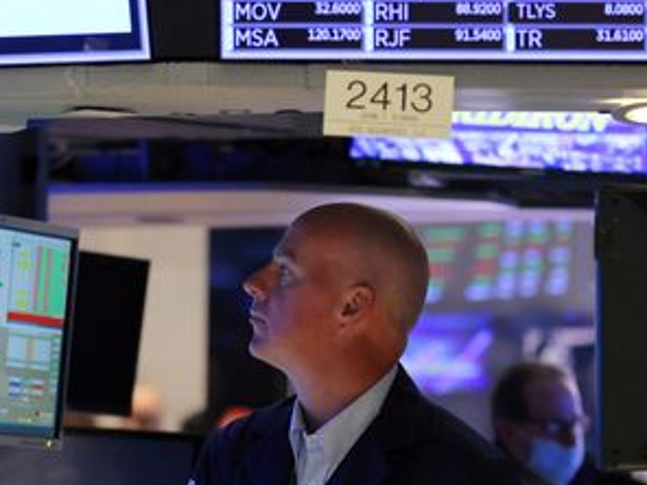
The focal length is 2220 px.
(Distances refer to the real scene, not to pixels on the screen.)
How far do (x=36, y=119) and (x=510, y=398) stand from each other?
394 centimetres

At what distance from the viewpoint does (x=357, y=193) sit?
6.85 meters

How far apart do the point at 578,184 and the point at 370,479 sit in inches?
113

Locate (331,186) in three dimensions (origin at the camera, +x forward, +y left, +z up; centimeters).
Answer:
(669, -2, 17)

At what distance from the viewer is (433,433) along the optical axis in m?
3.59

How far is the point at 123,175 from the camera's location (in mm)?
7051

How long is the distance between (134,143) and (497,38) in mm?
3771

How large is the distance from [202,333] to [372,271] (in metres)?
7.01

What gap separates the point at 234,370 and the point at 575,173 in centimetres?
321

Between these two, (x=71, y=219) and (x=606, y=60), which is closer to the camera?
(x=606, y=60)

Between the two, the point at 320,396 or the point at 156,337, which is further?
the point at 156,337

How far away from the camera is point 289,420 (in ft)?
12.2

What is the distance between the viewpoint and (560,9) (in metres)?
3.28

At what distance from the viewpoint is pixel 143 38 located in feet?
11.1

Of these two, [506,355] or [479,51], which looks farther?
[506,355]

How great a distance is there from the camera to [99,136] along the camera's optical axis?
18.2 feet

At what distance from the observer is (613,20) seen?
327cm

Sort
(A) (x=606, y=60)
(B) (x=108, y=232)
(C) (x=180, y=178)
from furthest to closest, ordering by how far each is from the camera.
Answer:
(B) (x=108, y=232) > (C) (x=180, y=178) > (A) (x=606, y=60)

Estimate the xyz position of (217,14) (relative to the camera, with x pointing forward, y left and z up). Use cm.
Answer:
(336, 16, 34)

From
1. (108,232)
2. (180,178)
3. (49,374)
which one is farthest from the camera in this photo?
(108,232)

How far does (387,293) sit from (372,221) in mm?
126

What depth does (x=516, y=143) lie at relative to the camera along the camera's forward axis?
616cm

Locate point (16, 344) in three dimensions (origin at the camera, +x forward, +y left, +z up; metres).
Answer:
(4.08, 0.56, -0.19)
